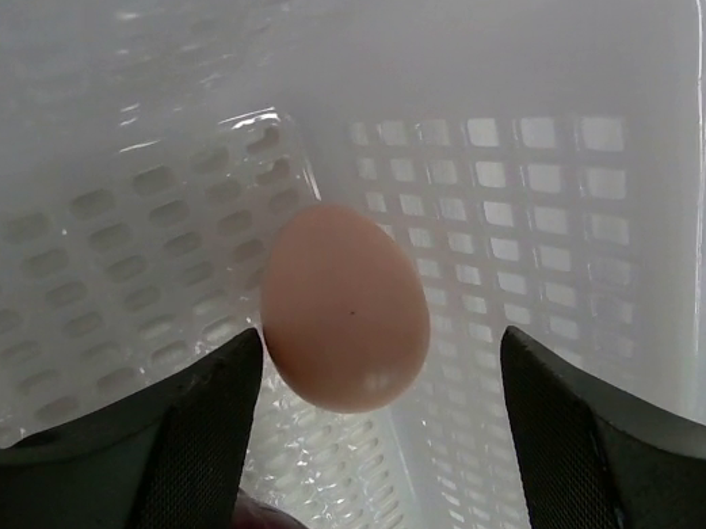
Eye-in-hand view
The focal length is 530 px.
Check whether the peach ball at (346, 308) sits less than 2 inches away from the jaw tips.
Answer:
yes
